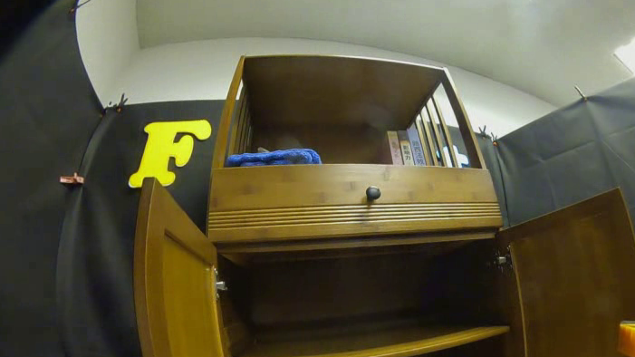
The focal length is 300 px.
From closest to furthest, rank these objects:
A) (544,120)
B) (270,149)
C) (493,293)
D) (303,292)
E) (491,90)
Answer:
(493,293) → (303,292) → (270,149) → (544,120) → (491,90)

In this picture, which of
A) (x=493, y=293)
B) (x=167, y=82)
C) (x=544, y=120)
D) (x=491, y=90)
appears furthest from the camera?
(x=491, y=90)

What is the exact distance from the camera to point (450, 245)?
53.7 cm

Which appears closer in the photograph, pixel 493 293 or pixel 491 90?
pixel 493 293

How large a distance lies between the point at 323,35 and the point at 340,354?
246.5 centimetres

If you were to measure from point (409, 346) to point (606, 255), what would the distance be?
37.5 centimetres

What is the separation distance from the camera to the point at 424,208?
49.7cm

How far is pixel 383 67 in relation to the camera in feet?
2.575

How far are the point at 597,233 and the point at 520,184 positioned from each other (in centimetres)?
113.2

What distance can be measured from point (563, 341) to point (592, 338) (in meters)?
0.062

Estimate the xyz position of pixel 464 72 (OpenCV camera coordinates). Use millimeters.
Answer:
(1228, -1156, 2233)

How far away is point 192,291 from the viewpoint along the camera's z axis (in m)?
0.274

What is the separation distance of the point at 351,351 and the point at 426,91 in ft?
2.800

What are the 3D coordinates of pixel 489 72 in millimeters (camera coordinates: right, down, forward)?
(1541, -1259, 2283)

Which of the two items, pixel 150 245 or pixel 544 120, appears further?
pixel 544 120

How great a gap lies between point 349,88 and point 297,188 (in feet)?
1.673

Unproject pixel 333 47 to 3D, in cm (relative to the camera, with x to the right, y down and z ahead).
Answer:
(7.3, -120.6, 212.6)

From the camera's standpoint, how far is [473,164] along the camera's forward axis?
604 millimetres

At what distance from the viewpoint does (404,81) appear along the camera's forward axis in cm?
82.6

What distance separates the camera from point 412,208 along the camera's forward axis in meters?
0.496

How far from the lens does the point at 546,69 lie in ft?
6.482

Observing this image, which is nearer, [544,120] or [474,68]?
[544,120]

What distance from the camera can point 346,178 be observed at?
1.703ft
